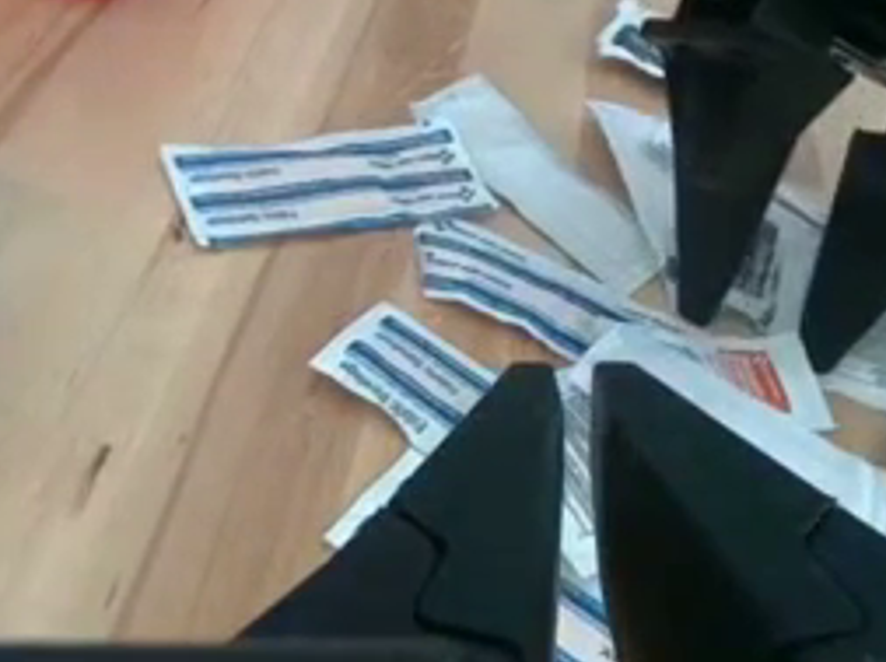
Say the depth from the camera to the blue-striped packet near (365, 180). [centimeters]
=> The camera is 32.7 centimeters from the blue-striped packet near (365, 180).
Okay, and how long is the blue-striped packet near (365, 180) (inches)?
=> Roughly 3.6 inches at its longest.
